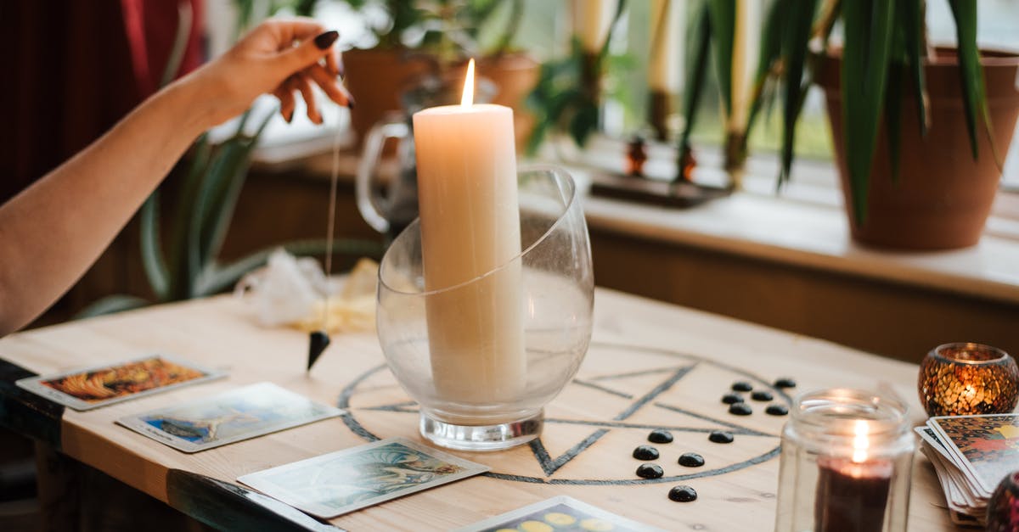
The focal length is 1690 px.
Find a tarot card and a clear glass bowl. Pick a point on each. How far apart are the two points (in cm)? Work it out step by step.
Tarot card: at (360, 477), depth ≈ 100.3 cm
Clear glass bowl: at (493, 323), depth ≈ 102.5 cm
Difference in the image plane ≈ 12.0 cm
Depth difference = 102.5 - 100.3 = 2.2 cm
Straight-line distance = √(difference in the image plane² + depth difference²) = √(12.0² + 2.2²) = 12.2 cm
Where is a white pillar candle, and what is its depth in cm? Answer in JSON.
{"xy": [472, 251], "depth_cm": 102.1}
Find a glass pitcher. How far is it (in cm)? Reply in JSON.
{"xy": [402, 130], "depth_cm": 148.2}
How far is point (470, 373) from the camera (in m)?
1.030
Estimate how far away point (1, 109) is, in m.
2.074
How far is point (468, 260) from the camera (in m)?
1.022
